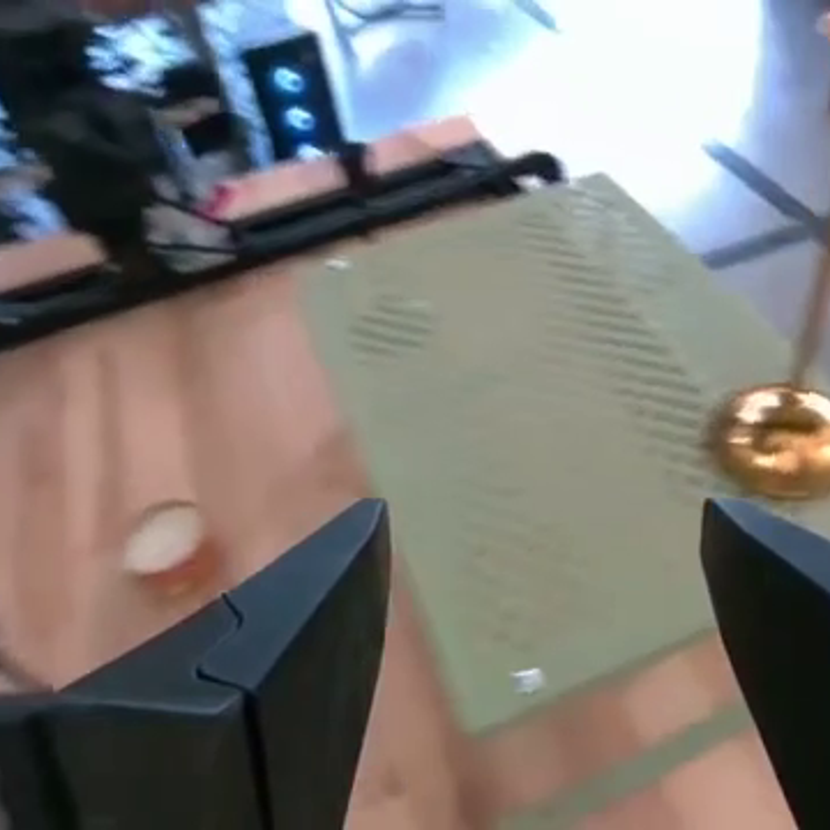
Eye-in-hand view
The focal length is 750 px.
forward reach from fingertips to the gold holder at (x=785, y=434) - 22.2cm
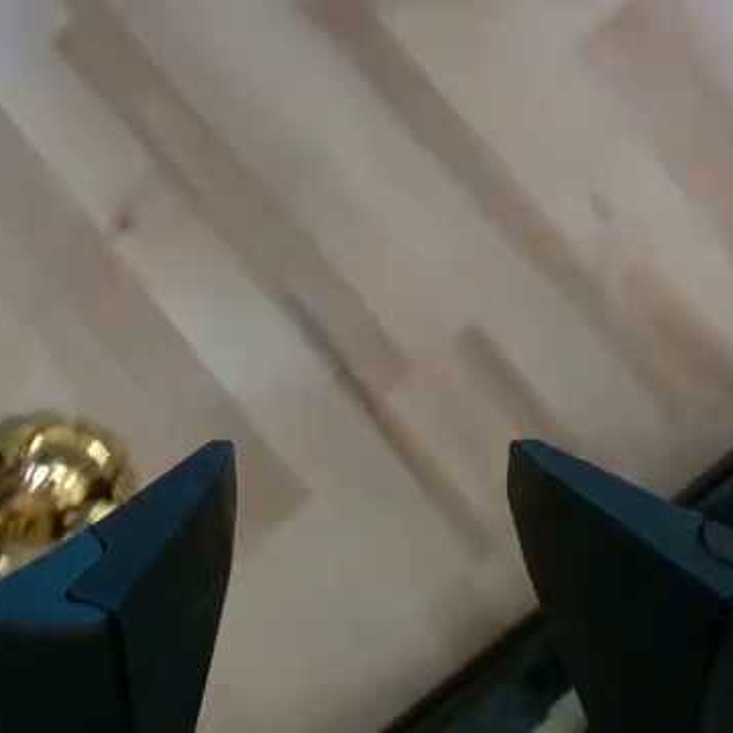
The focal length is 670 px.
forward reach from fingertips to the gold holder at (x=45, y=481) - 11.1cm
